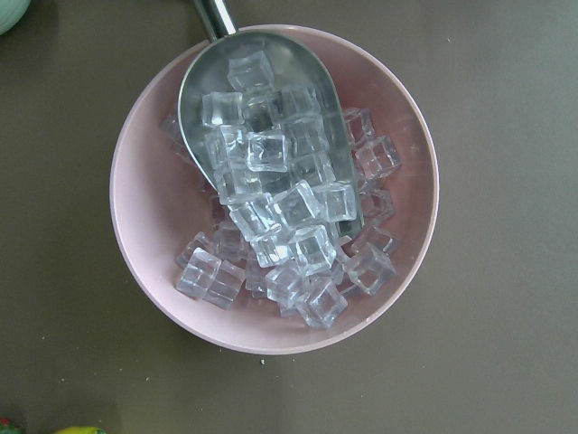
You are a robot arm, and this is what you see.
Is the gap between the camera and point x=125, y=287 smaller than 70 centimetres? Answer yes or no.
Yes.

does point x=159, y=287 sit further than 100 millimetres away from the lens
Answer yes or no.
Yes.

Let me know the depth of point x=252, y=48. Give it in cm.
25.0 centimetres or so.

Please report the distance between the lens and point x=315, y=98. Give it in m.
Approximately 0.258 metres.

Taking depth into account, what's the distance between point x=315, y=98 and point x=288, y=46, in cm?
Around 3.4 centimetres, point to point.

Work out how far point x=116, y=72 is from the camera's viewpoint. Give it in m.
It's roughly 0.364 metres from the lens.

